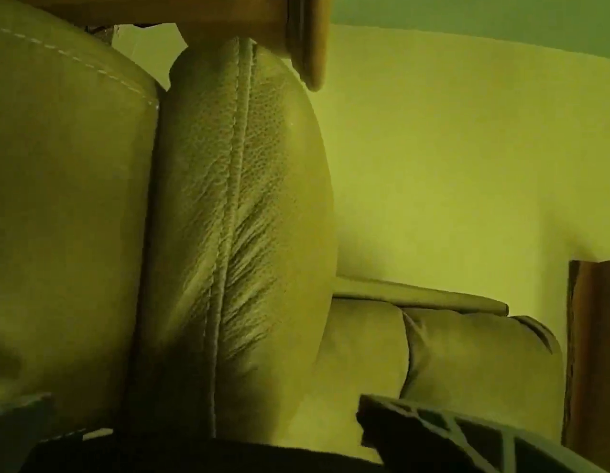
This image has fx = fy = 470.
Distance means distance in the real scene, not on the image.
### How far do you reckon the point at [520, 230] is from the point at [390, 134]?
0.411 meters

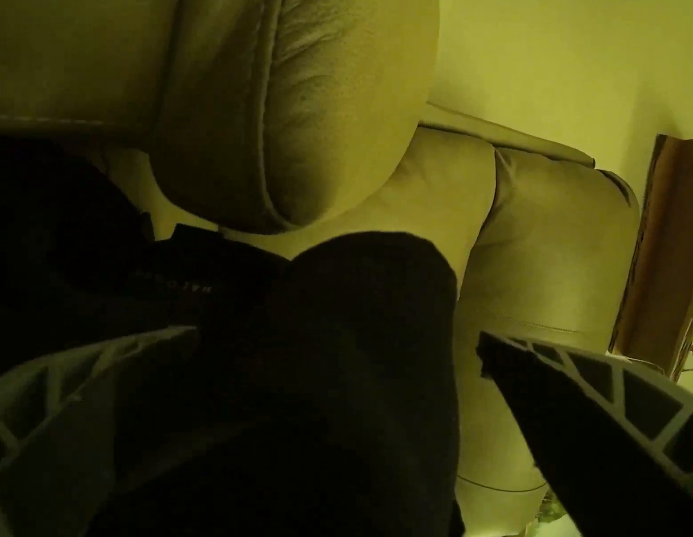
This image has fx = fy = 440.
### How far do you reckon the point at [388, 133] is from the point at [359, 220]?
0.330 meters

